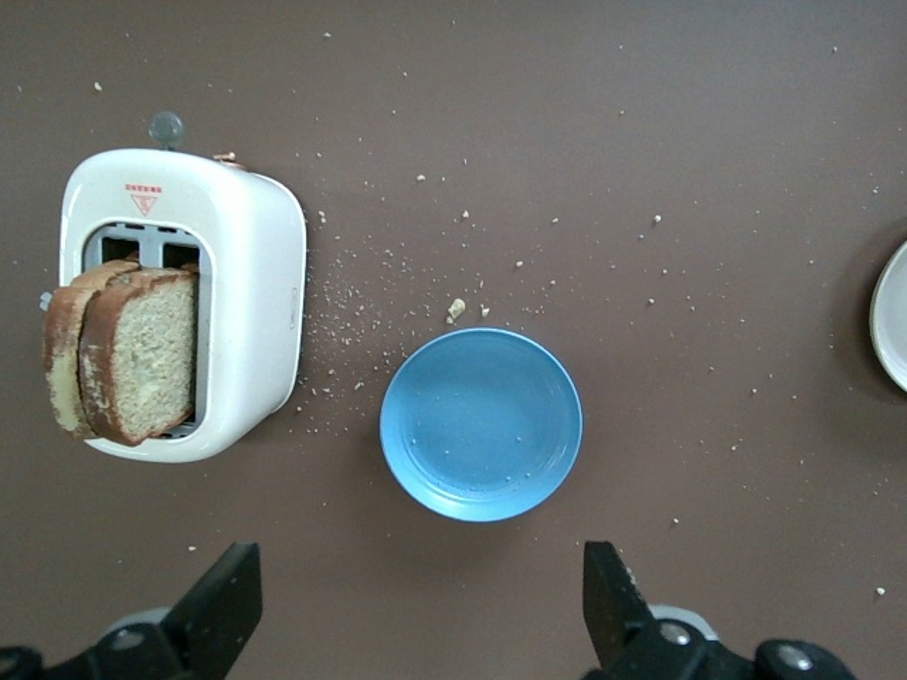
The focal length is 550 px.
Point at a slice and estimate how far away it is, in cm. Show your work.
Pixel: (136, 347)
Edges: (135, 445), (139, 271)
Apparent span = √((139 - 135)² + (445 - 271)²) = 174 px
Real span ≈ 11.1 cm
Distance from the camera = focal length × real span / apparent span = 550 × 11.1 / 174 = 35.1 cm
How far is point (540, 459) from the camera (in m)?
0.560
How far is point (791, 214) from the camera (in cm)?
53.2
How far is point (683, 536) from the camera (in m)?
0.589
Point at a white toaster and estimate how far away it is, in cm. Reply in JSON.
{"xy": [180, 208], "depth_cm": 36.6}
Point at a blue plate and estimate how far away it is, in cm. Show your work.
Pixel: (479, 411)
Edges: (380, 425), (581, 425)
Apparent span = 581 - 380 = 201 px
Real span ≈ 19.7 cm
Distance from the camera = focal length × real span / apparent span = 550 × 19.7 / 201 = 53.9 cm
